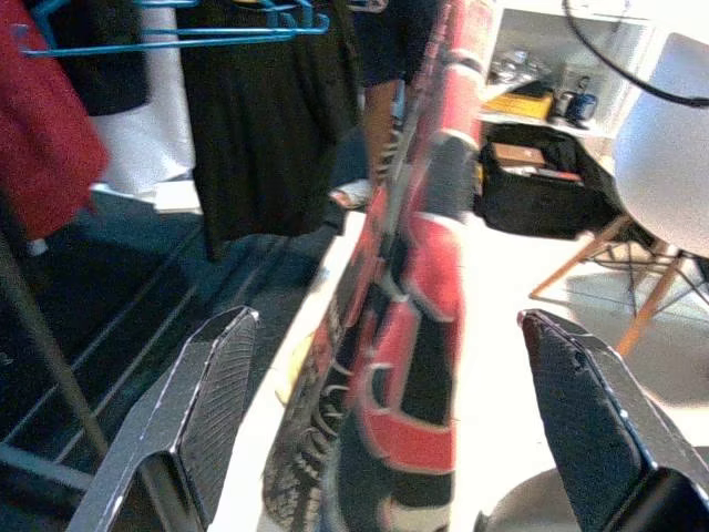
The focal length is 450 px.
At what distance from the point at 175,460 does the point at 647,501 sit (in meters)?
0.070

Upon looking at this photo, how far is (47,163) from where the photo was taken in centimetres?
53.9

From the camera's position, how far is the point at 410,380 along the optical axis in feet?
0.334

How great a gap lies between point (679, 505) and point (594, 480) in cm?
1.3

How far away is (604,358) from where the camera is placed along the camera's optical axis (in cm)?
8.3

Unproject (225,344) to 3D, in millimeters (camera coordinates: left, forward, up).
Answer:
(25, 86, -16)

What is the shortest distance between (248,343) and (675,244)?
40.34 inches

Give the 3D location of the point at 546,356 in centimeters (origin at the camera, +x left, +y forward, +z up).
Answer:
(-4.1, 9.5, -2.0)

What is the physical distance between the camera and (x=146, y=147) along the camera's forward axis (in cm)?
78.4

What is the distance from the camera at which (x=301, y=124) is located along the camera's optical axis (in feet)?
3.030

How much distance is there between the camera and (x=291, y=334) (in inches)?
43.47

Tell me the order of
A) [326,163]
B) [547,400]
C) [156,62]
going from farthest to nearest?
[326,163] > [156,62] > [547,400]

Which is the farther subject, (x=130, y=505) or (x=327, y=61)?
(x=327, y=61)

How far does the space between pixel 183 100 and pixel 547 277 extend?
103.7 centimetres

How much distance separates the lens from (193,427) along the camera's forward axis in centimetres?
7.1

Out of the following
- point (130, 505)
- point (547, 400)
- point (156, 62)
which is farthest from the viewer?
point (156, 62)

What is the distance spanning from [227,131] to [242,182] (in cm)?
10.9

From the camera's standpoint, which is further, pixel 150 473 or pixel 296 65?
pixel 296 65

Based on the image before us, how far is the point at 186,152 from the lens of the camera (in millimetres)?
818

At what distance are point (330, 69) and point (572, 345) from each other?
2.946 ft

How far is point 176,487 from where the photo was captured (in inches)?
2.65

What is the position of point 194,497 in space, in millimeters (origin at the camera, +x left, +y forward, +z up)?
(25, 69, -36)

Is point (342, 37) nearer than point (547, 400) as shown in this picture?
No
